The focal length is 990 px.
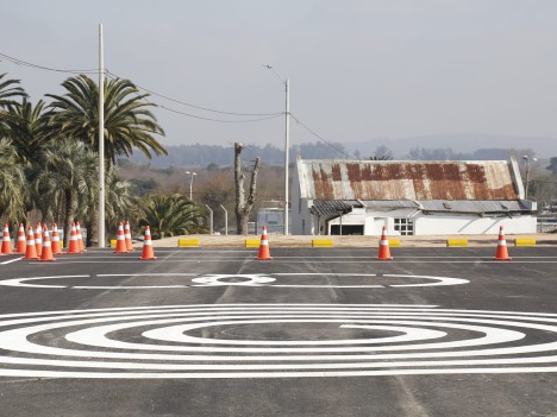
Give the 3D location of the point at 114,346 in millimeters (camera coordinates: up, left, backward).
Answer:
(-1492, 1767, -10766)

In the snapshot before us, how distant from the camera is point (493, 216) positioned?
195ft

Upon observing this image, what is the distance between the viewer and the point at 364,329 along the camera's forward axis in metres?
12.0

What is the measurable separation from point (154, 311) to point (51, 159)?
39.0m

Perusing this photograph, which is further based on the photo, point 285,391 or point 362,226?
point 362,226

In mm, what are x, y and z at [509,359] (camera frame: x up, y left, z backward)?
(-1506, -2306, -9818)

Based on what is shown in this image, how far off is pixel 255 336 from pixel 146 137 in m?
47.1

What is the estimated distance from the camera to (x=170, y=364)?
31.4ft

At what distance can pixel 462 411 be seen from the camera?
738cm

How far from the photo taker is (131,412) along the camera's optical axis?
7.43m

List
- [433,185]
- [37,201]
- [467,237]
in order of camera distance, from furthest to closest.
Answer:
1. [433,185]
2. [37,201]
3. [467,237]

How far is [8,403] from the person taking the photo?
309 inches

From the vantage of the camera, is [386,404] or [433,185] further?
[433,185]

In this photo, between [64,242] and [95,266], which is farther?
[64,242]

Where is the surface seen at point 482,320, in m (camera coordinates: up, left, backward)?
(-1.48, -2.69, -13.03)

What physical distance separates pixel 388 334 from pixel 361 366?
2279 millimetres

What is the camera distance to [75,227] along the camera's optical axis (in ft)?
88.5

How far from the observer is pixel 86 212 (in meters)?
53.9

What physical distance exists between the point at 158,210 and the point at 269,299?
49313mm

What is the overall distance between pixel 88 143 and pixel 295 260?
34.1m

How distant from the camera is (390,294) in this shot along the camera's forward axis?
16.6 metres

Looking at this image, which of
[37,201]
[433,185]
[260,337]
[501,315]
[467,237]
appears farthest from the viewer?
[433,185]

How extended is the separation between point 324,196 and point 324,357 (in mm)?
51321
